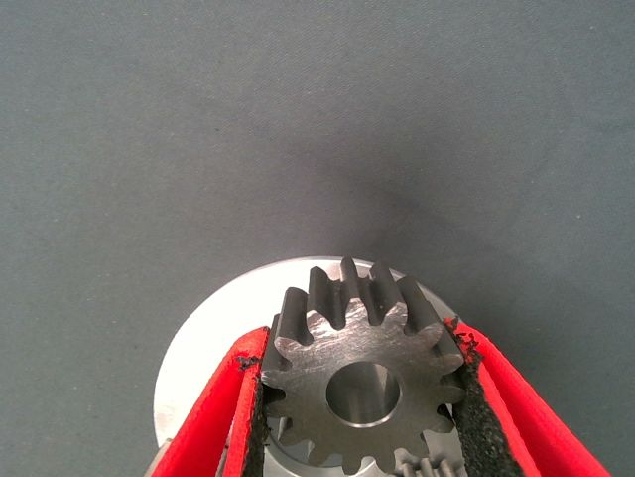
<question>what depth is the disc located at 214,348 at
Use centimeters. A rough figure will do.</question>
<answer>15 cm.</answer>
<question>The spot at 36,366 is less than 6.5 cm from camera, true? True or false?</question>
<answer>False.</answer>
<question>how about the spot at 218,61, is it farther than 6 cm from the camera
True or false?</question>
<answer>True.</answer>
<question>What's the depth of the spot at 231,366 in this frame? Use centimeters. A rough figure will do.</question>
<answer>8 cm.</answer>
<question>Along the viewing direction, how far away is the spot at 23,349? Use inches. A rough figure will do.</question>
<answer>6 in.</answer>
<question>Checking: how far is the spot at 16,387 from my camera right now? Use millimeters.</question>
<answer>158 mm.</answer>
